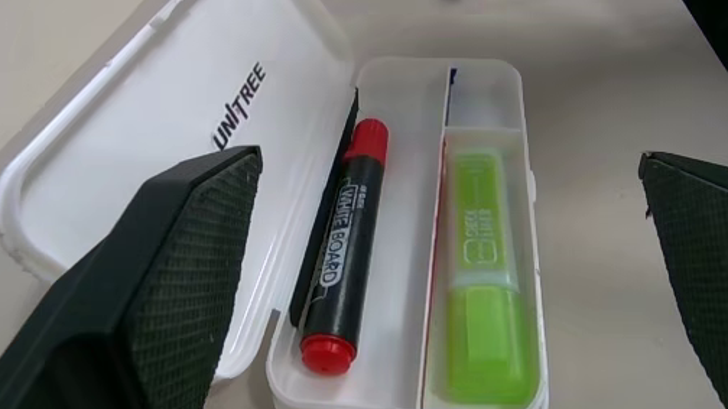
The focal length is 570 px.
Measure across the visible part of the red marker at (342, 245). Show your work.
Physical span ≈ 1.7 cm
Opposite edges: (324, 243), (369, 250)
Apparent span = √((369 − 324)² + (250 − 243)²) = 46 px
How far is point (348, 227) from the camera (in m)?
0.209
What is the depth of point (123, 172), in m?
0.150
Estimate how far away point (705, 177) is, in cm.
8.5
